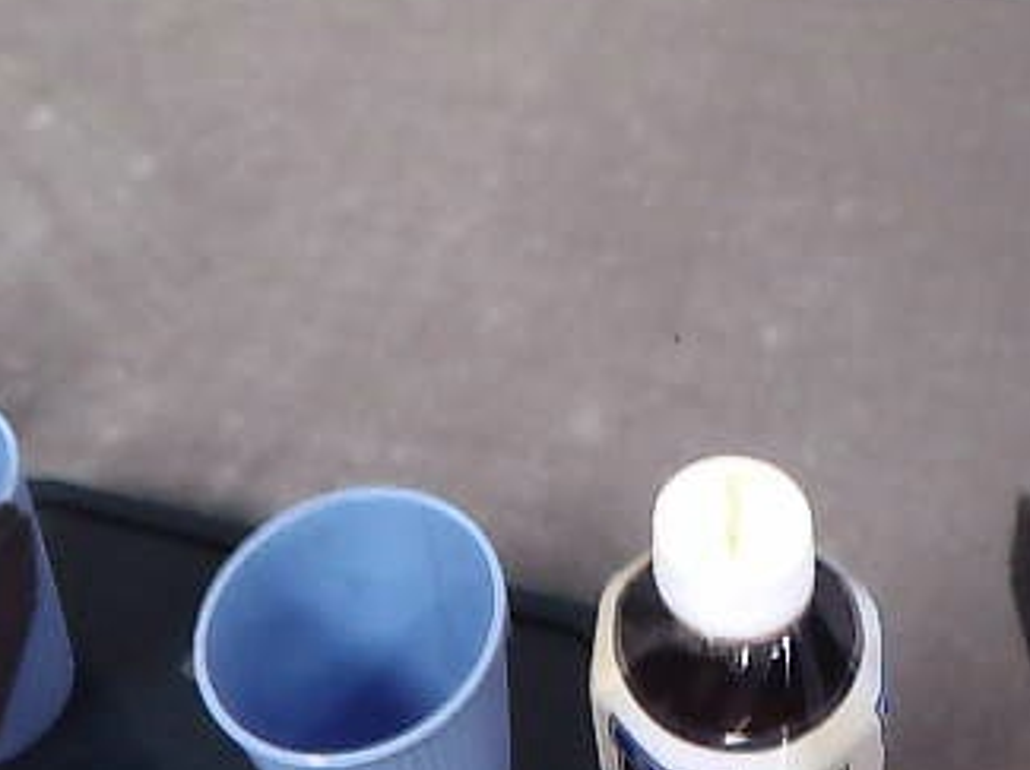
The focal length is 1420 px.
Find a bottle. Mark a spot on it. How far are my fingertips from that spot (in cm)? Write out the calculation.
Where the fingertips would meet: at (534, 544), depth ≈ 12.3 cm
Bottle: at (740, 651), depth ≈ 27.7 cm
Ahead = object depth - fingertip depth = 27.7 - 12.3 = 15.4 cm
Right of the fingertips ≈ 4.1 cm
Down from the fingertips ≈ 5.8 cm
Total distance = √(ahead² + right² + down²) = √(15.4² + 4.1² + 5.8²) = 17.0 cm
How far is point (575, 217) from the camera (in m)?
0.652
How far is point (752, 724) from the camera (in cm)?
27.6
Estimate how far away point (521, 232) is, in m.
0.648
